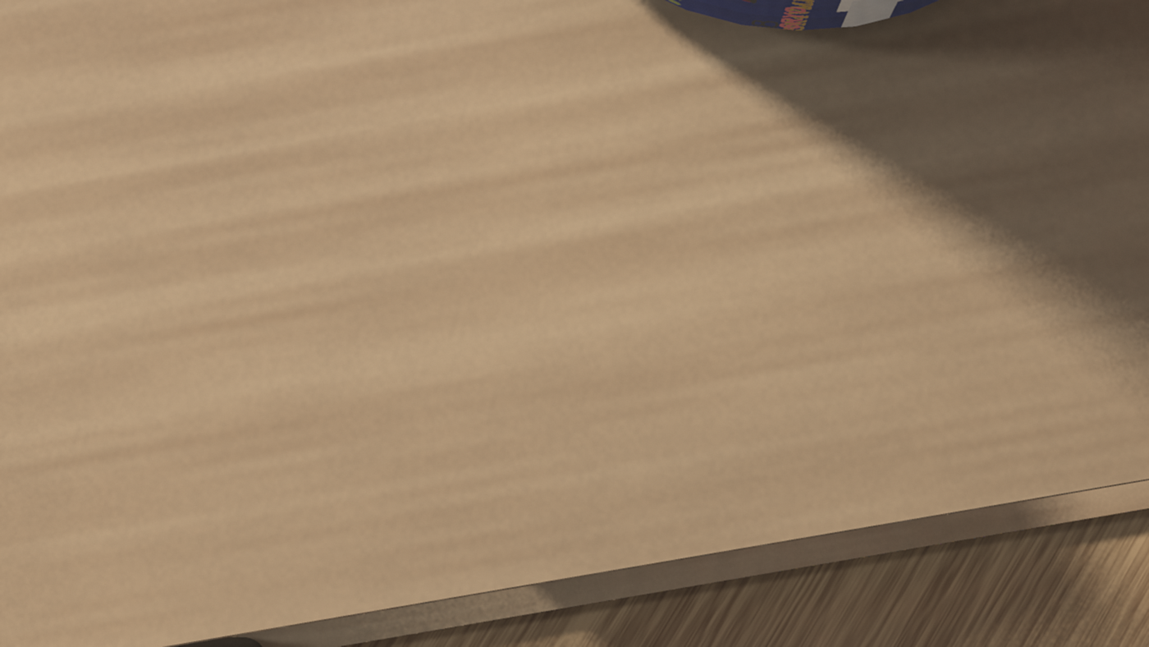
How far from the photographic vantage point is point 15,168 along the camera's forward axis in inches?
7.94

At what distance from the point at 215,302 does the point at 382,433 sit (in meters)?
0.02

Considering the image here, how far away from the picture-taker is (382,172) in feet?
0.66

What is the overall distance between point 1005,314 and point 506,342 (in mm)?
53

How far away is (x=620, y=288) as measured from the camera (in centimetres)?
20.0

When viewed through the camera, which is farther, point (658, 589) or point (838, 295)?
point (658, 589)

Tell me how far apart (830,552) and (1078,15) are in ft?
0.76

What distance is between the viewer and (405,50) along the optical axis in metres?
0.20

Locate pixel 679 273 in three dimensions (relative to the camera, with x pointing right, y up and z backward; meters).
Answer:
(0.011, 0.005, -0.200)

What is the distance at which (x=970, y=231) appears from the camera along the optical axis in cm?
20.1

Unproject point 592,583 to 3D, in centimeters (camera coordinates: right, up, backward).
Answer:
(0.4, -5.8, -41.9)

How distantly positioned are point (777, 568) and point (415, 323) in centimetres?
23.6

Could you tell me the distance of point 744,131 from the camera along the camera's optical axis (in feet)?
0.66

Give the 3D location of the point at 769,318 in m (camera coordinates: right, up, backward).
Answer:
(0.021, 0.000, -0.199)

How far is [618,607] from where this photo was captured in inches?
16.67

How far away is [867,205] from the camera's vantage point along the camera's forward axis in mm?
201

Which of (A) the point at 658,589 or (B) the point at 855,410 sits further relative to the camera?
(A) the point at 658,589

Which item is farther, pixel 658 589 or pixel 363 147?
pixel 658 589

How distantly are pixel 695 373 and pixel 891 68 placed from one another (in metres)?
0.04

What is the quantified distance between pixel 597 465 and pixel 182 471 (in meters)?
0.04

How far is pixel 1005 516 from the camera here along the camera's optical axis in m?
0.42
